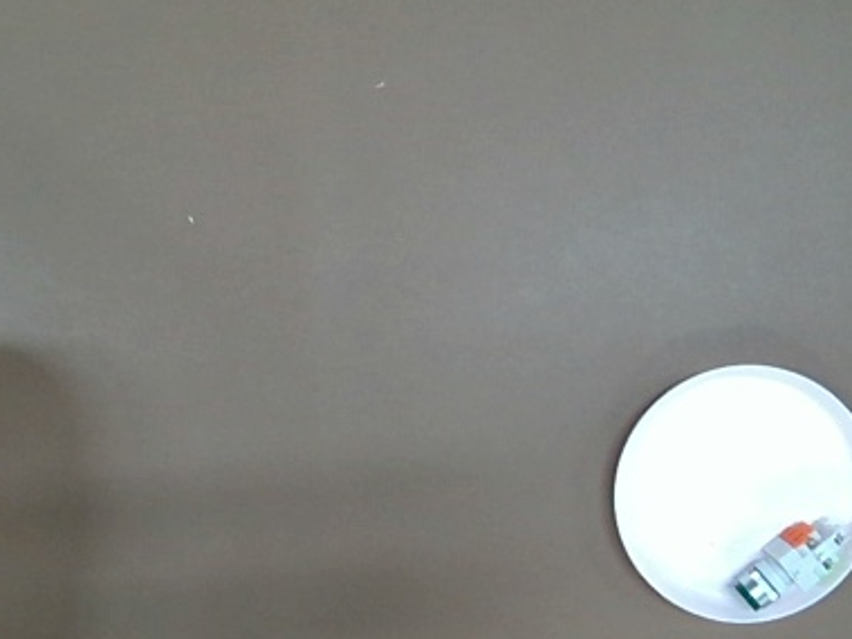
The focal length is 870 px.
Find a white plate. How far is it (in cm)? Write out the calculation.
Position in the image: (745, 449)
Edges: (746, 366), (746, 622)
Size in pixels = 622 − 366 = 256 px
Real size ≈ 18.3 cm
Depth = focal length × real size ÷ size in pixels = 870 × 18.3 ÷ 256 = 62.2 cm
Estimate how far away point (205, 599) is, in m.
0.659
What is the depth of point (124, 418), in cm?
64.9
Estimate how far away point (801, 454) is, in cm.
61.7
